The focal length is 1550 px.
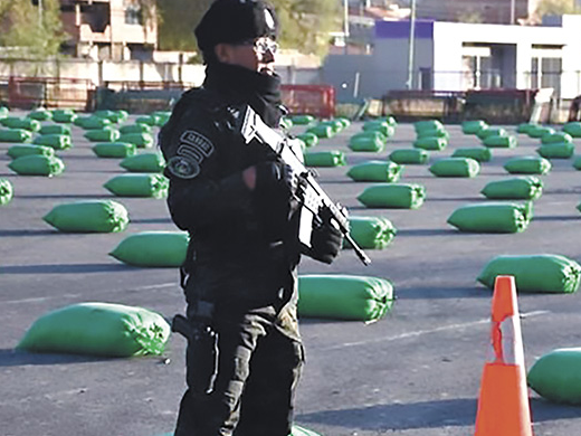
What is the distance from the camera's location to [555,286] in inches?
501

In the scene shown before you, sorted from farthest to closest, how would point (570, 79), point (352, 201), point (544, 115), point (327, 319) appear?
point (570, 79) → point (544, 115) → point (352, 201) → point (327, 319)

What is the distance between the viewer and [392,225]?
1750 cm

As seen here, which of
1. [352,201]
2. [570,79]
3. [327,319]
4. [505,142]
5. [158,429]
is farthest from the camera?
[570,79]

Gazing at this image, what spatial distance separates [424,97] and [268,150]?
44423mm

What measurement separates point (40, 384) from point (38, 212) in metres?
10.8

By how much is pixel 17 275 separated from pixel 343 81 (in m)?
57.4

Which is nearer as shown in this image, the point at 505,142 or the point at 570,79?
the point at 505,142

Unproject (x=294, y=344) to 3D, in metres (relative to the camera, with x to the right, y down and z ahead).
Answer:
(0.01, 0.46, 5.63)

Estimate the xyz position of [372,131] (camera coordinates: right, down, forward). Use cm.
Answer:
(186, -196, 3521)

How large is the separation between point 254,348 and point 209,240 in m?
0.41

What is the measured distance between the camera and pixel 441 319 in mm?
11862

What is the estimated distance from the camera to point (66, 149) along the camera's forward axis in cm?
3154

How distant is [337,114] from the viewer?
50.0 metres

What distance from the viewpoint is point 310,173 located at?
5.49 metres

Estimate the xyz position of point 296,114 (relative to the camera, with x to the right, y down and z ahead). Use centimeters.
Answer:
(19, -308, 4668)

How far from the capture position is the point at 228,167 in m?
5.33

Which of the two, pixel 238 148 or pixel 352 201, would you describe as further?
pixel 352 201

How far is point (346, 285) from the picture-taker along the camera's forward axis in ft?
38.3

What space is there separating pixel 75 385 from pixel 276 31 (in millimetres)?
4443

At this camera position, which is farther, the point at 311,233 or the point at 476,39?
the point at 476,39

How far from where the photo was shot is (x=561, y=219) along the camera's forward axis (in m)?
19.0

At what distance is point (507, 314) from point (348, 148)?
27221 millimetres
